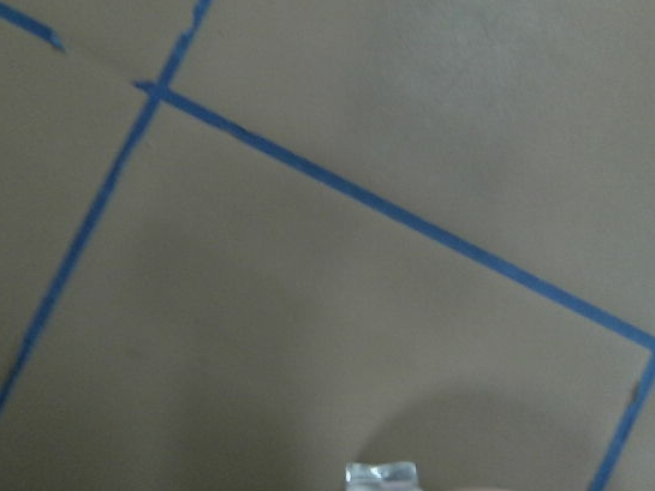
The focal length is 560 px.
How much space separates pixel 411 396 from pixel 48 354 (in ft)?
0.847

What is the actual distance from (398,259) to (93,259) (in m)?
0.217

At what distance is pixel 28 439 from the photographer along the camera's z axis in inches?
15.36

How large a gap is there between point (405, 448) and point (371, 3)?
321 millimetres

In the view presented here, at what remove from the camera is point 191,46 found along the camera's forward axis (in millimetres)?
403

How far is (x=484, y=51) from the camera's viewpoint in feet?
1.325

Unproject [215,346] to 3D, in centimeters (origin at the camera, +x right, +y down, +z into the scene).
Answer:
(-7.9, 7.2, 39.4)

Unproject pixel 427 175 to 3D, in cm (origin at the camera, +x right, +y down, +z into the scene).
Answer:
(7.2, -5.0, 40.0)

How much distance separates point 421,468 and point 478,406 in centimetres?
6.0

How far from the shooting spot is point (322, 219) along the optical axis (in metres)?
0.398

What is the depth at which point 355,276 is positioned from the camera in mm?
396

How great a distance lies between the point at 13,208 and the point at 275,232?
0.611 ft

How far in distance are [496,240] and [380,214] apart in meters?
0.086

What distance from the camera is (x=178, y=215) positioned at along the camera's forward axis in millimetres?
398

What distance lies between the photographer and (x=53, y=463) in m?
0.389

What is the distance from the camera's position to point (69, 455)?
1.279 ft

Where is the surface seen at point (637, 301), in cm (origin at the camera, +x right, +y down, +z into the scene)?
(22.3, 4.1, 39.6)

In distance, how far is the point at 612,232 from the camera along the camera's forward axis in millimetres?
398
